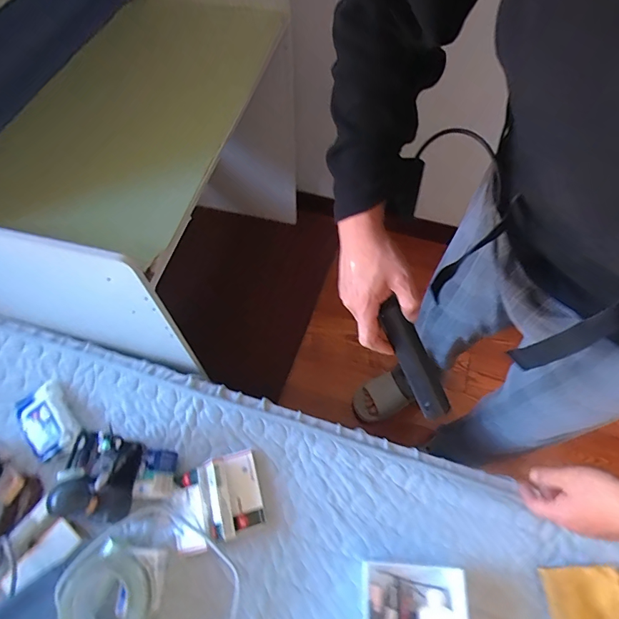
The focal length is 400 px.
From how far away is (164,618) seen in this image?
2.032 feet

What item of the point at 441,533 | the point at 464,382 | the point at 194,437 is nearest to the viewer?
the point at 441,533

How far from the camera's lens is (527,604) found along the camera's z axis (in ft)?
2.012

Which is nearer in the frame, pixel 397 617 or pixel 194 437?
pixel 397 617

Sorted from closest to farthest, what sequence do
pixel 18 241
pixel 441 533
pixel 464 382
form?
pixel 18 241
pixel 441 533
pixel 464 382

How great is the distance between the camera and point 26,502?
69.0 centimetres

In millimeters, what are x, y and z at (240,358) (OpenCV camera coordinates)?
(-268, 190, 1555)

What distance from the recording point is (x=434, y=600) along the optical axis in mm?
616

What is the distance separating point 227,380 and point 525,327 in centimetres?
115.8

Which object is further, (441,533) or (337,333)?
(337,333)

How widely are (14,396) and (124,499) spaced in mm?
328

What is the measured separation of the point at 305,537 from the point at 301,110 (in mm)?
1145

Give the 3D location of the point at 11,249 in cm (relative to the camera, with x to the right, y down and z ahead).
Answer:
(-45.7, -9.2, 61.3)

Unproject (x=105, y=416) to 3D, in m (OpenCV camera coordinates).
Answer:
(-0.386, 0.202, 0.759)

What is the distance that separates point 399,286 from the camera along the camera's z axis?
17.62 inches

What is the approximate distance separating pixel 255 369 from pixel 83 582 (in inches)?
41.32

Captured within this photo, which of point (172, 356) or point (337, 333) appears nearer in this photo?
point (172, 356)

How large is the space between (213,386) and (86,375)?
0.817 ft

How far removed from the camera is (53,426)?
71.9 centimetres

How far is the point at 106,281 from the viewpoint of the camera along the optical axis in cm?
60.0

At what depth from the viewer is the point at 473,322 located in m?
0.728

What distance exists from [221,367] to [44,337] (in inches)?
28.47

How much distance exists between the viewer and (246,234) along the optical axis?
1478mm
